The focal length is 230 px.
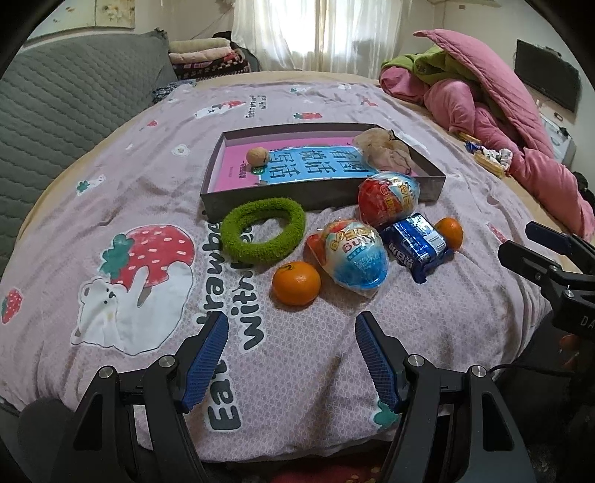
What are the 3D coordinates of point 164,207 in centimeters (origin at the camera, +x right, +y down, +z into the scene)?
(-17.4, -6.4, 26.8)

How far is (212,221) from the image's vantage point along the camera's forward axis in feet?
0.781

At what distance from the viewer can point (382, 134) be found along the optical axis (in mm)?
292

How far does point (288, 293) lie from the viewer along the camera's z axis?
170 millimetres

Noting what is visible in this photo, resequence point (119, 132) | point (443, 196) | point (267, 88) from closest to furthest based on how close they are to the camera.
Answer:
point (443, 196)
point (119, 132)
point (267, 88)

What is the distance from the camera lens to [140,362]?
0.457ft

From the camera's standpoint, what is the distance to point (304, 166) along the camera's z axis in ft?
1.012

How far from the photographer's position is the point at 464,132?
49.0 centimetres

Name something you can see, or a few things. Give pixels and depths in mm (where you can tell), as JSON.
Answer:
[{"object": "bed", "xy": [298, 372], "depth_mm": 143}, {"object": "blue-and-white egg-shaped toy pack", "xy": [353, 258], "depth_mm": 160}, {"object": "shallow grey box", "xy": [320, 193], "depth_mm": 235}, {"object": "red-and-blue egg pack", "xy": [389, 199], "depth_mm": 197}, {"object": "fuzzy green ring", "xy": [263, 235]}]

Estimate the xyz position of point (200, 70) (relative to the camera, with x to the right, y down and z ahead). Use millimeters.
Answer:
(-761, -1497, 1294)

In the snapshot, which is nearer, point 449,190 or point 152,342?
point 152,342

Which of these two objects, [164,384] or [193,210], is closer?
[164,384]

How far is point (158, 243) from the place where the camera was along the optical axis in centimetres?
20.8

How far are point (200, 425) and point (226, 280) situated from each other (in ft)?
0.403

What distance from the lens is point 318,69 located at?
2.078m

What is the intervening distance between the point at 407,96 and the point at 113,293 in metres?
1.165

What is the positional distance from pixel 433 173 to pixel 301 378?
305 millimetres

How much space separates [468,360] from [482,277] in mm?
98
